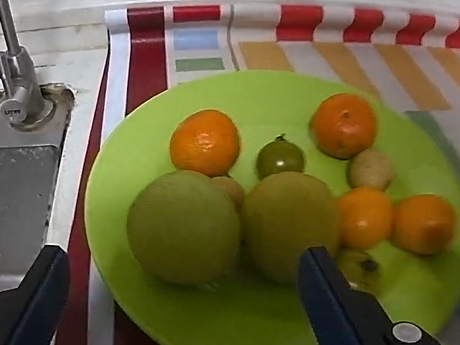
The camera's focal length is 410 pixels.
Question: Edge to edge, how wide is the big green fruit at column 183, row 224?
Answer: About 4.7 cm

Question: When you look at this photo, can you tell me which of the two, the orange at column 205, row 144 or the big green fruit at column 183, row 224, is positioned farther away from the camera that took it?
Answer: The orange

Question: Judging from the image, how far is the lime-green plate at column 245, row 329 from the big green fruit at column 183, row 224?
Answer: About 5.5 cm

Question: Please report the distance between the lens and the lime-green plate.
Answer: About 16.3 cm

